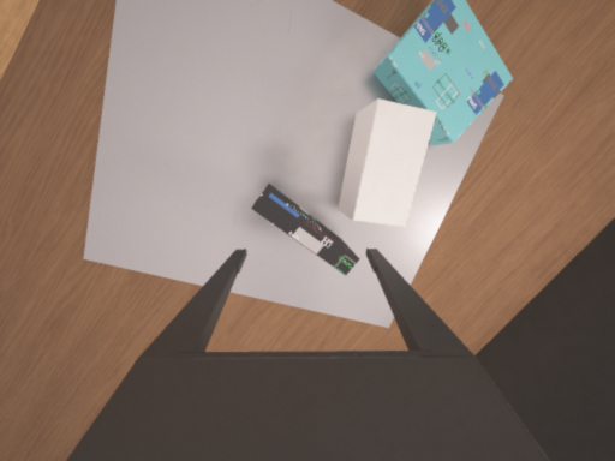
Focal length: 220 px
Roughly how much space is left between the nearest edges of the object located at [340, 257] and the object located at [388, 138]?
23 millimeters.
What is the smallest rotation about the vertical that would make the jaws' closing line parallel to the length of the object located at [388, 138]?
81 deg.
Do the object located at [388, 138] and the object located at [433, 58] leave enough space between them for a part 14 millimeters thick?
No.
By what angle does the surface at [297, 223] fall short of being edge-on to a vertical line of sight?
89 deg.
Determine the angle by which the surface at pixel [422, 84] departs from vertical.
90 deg.
